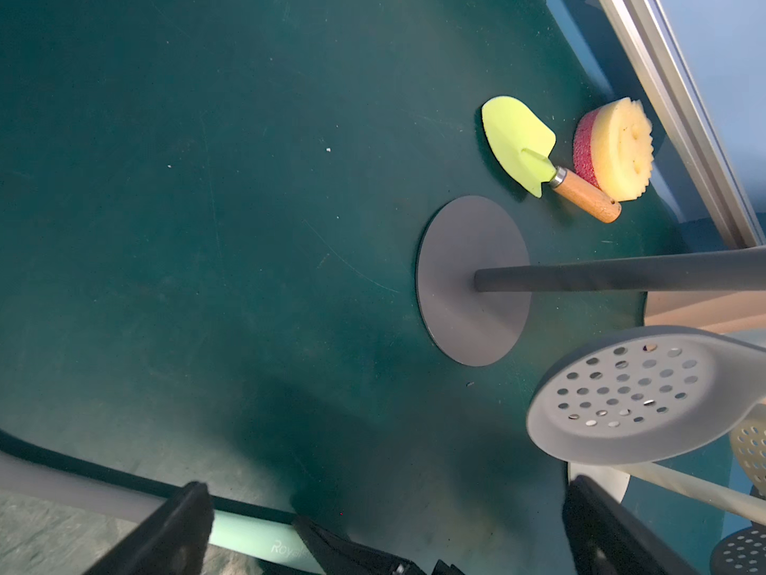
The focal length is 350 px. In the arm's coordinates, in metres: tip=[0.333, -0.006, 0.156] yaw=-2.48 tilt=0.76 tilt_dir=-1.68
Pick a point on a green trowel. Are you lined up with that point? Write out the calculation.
Green trowel: at (519, 142)
Spot straight below the gripper: (257, 385)
Gap right in the image ≈ 0.229 m
Gap up in the image ≈ 0.185 m
Image right, in the arm's axes = (cos(yaw), sin(yaw)) = (cos(-2.48), sin(-2.48)) = (-0.789, -0.614)
Image up, in the arm's axes = (-sin(yaw), cos(yaw)) = (0.614, -0.789)
Move = gap right × image right + gap up × image up = 0.229 × (-0.789, -0.614) + 0.185 × (0.614, -0.789) = (-0.067, -0.287) m
Target = tip + move = (0.333, -0.006) + (-0.067, -0.287) = (0.266, -0.293) m
Distance to move = √((-0.067)² + (-0.287)²) = 0.295 m
Lined up (within 0.02 m)? 0.295 ≥ 0.02, so no
